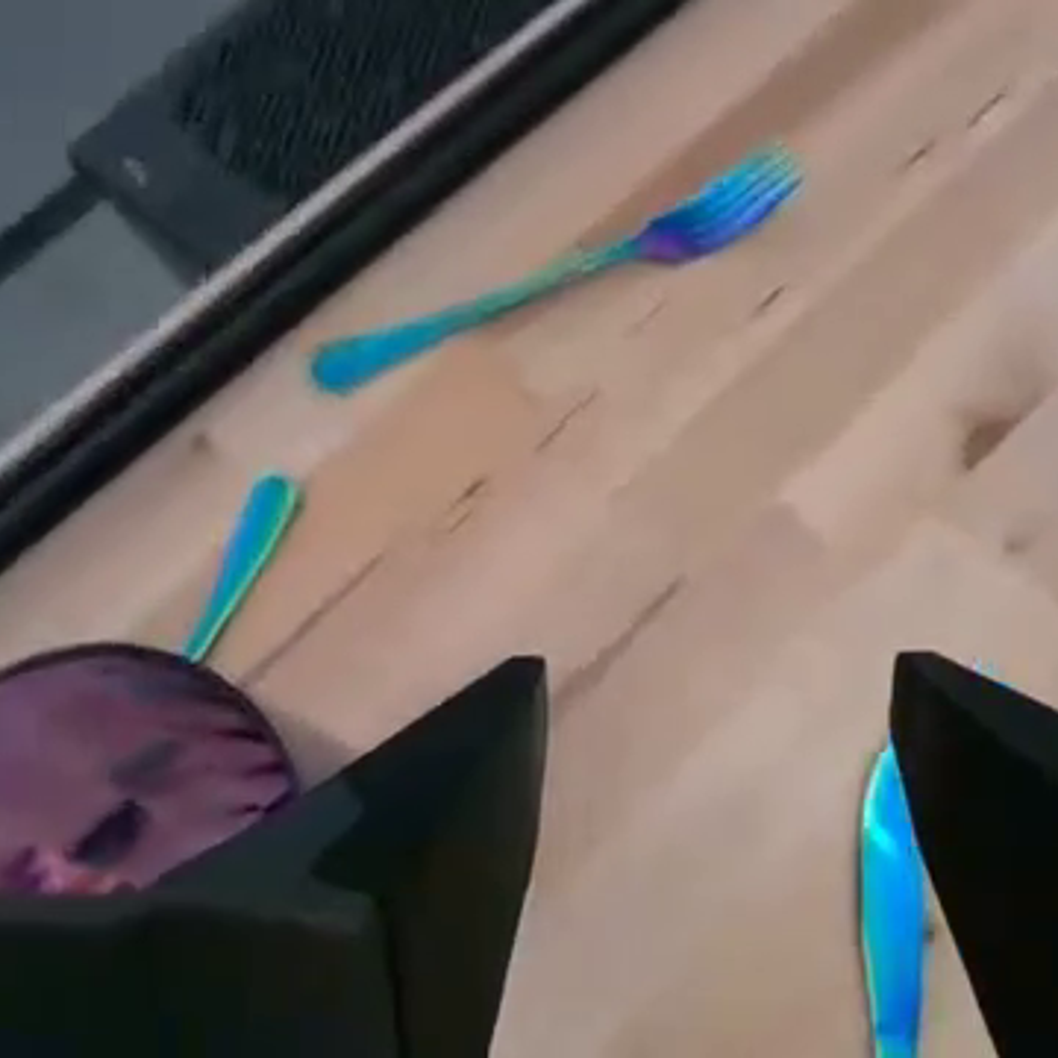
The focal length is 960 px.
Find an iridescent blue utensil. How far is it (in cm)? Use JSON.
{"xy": [756, 186], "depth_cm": 38.6}
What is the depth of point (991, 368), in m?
0.360
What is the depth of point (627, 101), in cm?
40.2
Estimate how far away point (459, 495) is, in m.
0.358
